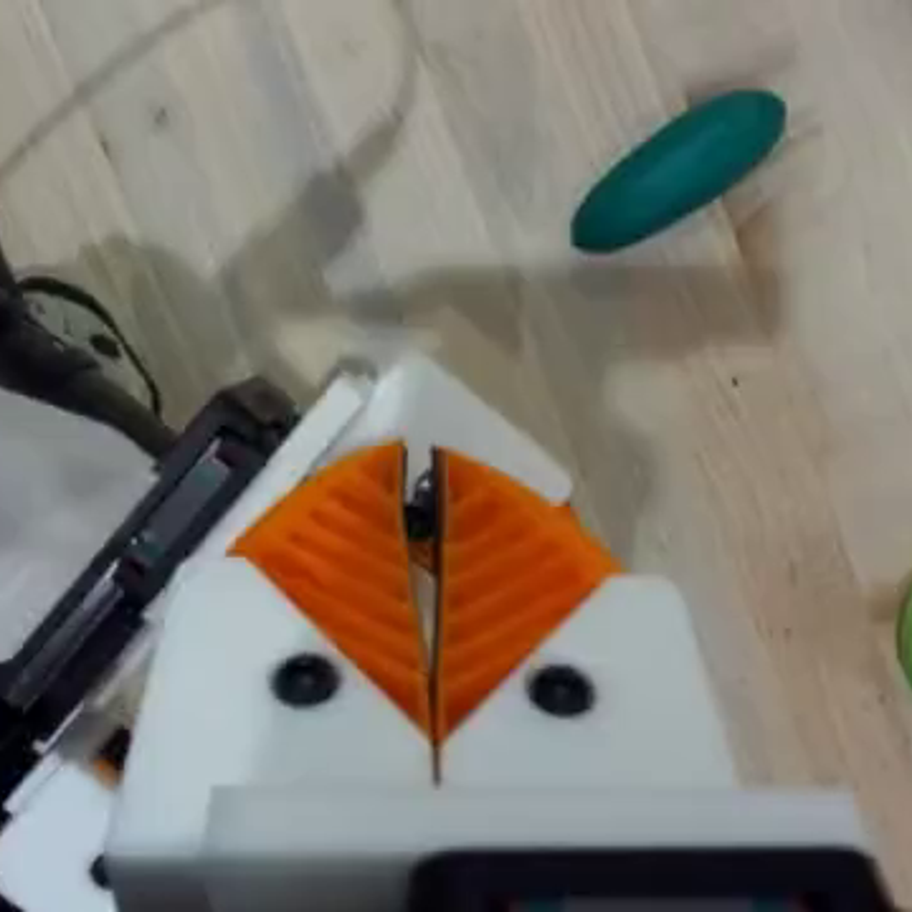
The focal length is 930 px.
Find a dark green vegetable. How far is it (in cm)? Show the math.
Position in the image: (682, 173)
Edge pixels: (575, 248), (778, 96)
Size in the image = √((778 − 575)² + (248 − 96)²) = 254 px
Actual size ≈ 9.2 cm
Distance from the camera = focal length × actual size ÷ size in the image = 930 × 9.2 ÷ 254 = 33.7 cm
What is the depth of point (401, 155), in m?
0.383
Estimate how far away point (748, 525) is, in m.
0.396
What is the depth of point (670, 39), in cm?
36.9
